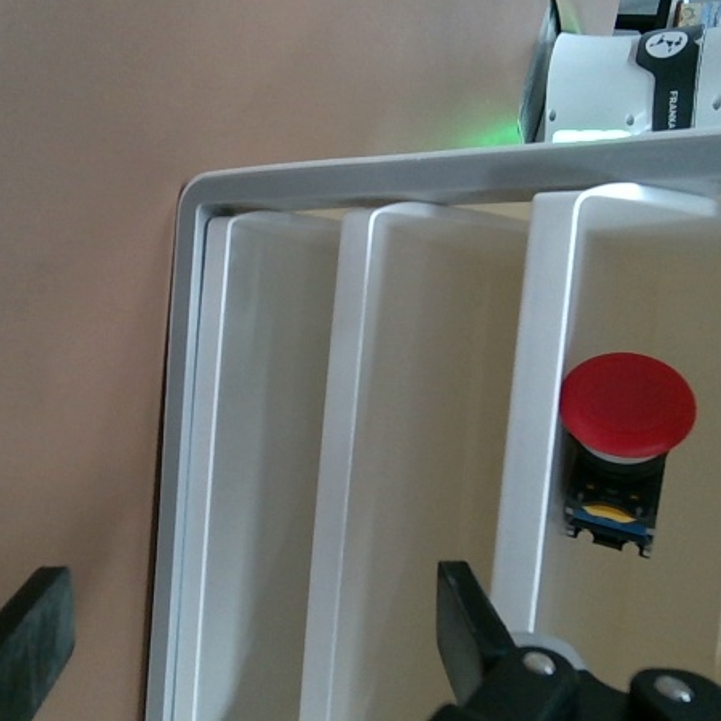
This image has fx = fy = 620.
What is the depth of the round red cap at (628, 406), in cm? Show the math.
True size ≈ 3.4 cm
Opposite edges: (628, 353), (628, 457)
Size in pixels = 457 − 353 = 104 px
Depth = focal length × true size ÷ size in pixels = 620 × 3.4 ÷ 104 = 20.3 cm
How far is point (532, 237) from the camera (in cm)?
16.7
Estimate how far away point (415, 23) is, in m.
0.418
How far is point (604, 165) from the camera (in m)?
0.167
